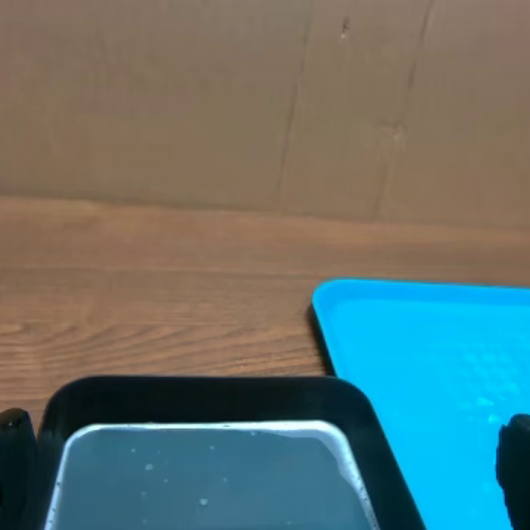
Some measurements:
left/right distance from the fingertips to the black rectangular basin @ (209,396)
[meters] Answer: Left by 0.036 meters
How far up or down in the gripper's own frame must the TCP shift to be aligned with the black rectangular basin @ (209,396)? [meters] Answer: Down by 0.130 meters
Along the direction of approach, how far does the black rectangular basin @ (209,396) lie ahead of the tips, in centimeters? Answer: 15.9 centimeters
